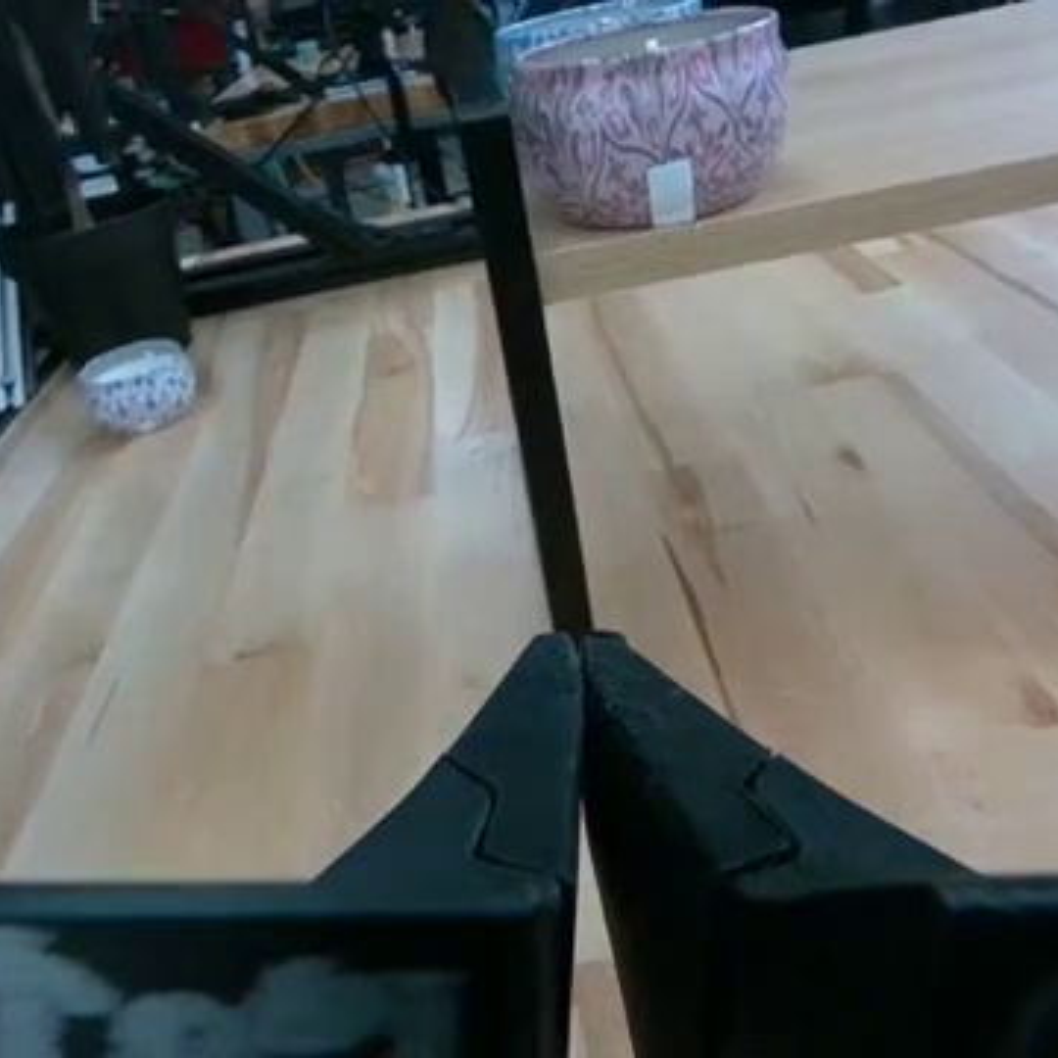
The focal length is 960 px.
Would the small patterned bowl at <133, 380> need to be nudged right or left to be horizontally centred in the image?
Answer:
right
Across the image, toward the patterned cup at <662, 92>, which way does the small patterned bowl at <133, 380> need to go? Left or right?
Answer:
right
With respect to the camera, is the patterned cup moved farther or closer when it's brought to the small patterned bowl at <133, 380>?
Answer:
farther
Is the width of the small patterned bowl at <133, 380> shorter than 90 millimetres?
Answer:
Yes
